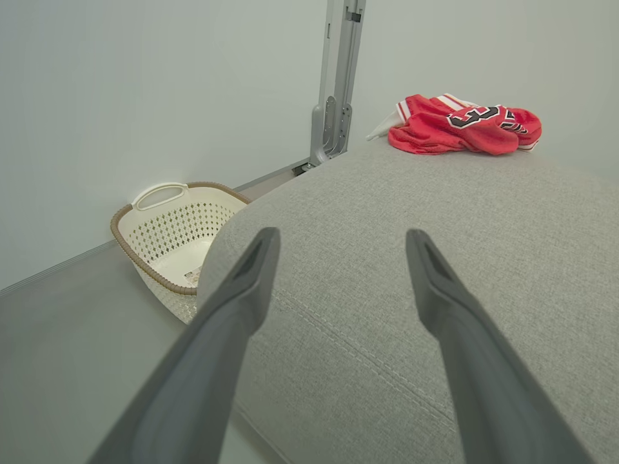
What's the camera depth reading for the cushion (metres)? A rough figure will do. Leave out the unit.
0.27
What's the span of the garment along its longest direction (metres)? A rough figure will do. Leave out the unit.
0.25
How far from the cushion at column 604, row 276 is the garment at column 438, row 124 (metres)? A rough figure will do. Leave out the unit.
0.29
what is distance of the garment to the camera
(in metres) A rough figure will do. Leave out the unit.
0.47
